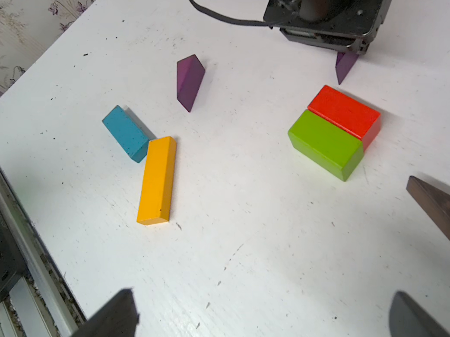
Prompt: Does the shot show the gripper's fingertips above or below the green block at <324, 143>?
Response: below

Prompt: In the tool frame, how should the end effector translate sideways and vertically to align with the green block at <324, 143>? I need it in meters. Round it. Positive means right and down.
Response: [0.06, 0.03]

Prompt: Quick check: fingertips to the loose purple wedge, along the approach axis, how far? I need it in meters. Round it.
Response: 0.29

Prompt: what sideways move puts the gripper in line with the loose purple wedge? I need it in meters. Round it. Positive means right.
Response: -0.08

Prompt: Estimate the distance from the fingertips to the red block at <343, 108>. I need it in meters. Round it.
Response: 0.20

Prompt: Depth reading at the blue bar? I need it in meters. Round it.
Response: 0.36

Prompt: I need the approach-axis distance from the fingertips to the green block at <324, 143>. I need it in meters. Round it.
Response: 0.17

